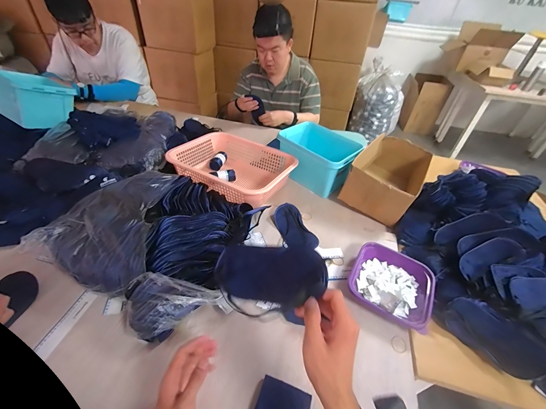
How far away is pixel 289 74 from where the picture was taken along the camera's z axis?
1403 mm

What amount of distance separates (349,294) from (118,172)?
78.7cm

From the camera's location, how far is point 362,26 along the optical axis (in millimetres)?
2159

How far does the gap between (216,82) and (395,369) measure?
2.800 meters

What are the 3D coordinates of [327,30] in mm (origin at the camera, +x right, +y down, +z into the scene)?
(483, -1549, 2235)

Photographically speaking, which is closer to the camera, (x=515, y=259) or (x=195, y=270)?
(x=195, y=270)

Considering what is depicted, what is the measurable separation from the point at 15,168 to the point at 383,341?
114.7 cm

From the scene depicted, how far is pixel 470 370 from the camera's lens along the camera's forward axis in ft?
1.664

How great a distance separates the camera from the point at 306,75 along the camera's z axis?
1.398 metres

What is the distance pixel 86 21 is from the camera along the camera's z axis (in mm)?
1209

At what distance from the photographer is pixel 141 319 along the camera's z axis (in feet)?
1.574

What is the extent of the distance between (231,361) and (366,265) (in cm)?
39.7

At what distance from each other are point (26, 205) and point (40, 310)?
14.52 inches

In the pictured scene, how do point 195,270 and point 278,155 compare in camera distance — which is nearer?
point 195,270

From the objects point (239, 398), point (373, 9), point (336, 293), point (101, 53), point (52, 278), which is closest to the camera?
point (336, 293)

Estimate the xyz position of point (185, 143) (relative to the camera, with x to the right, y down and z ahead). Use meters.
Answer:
(-0.319, -0.223, 0.921)

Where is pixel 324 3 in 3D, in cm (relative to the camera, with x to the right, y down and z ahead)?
(44.2, -171.4, 214.1)

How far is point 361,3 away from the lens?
208.0cm

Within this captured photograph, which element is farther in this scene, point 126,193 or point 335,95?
point 335,95

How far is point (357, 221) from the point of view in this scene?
80.9 cm

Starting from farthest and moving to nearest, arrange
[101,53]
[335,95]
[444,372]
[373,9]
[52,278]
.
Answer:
1. [335,95]
2. [373,9]
3. [101,53]
4. [52,278]
5. [444,372]

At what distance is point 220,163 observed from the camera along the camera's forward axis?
0.965m

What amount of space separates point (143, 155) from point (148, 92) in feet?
3.708
